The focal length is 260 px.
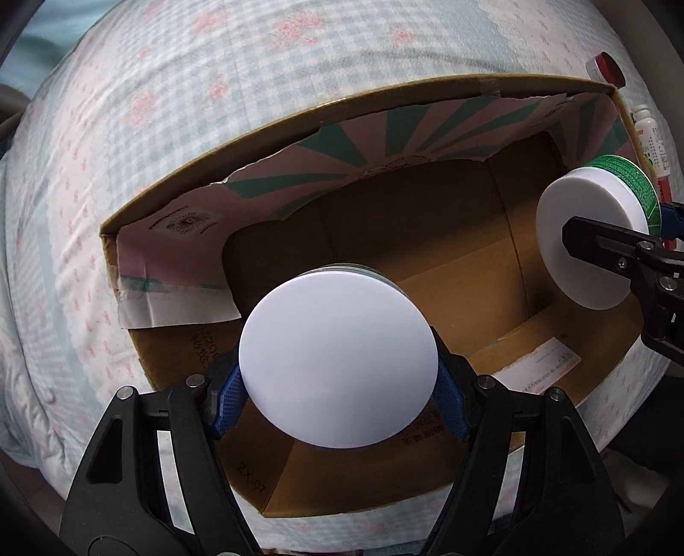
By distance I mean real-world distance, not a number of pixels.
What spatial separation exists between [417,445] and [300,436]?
0.260 ft

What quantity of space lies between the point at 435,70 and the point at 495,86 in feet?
0.39

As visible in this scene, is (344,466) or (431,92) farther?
(344,466)

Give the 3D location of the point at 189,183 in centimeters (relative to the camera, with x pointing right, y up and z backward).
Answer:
(-5.9, 3.0, -8.5)

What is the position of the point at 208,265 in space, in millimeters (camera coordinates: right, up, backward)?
(-84, -2, -150)

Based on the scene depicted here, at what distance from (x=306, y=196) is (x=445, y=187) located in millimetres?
95

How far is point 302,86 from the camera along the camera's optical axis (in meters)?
0.17

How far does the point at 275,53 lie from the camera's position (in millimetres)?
165

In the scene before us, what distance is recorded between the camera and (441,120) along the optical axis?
0.10 meters

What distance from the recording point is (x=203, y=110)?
0.560 ft

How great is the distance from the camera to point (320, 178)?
0.13 metres

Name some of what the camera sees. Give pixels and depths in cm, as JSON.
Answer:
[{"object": "white-lidded jar", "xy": [338, 364], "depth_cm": 7.8}]

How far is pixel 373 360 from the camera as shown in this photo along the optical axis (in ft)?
0.26

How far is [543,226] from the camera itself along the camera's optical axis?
0.340ft

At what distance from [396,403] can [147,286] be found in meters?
0.12

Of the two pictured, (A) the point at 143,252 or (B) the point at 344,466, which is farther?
(B) the point at 344,466

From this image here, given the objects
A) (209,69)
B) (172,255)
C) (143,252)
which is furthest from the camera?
(209,69)

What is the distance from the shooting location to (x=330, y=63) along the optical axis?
0.539 ft
